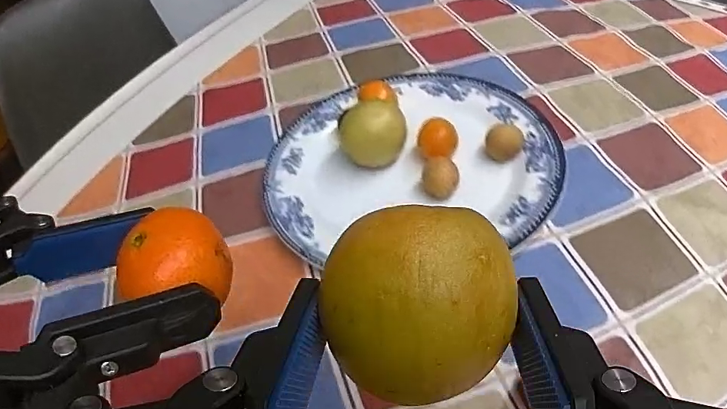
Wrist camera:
[request] Suppose a radar at the camera lens pinged once. Would the echo off the green fruit @ [374, 126] arrive before the echo off the orange @ [173, 248]?
a) yes b) no
[reply] b)
[request] If the image is revealed gradually from the bottom up, which of the orange @ [173, 248] or the green fruit @ [374, 126] appears first?
a) the orange b) the green fruit
[reply] a)
[request] If this photo were cut into a left photo and a right photo, which one, right or left, would the orange @ [173, 248] mostly be missing from?
a) left b) right
[reply] b)
[request] Going left to right through the image, is the orange @ [173, 248] the first of the green fruit @ [374, 126] and the orange @ [173, 248] you would count?
a) no b) yes
[reply] b)
[request] If a radar at the camera scanned the scene, which of the green fruit @ [374, 126] or the orange @ [173, 248] would give the shorter echo delay?
a) the orange b) the green fruit
[reply] a)
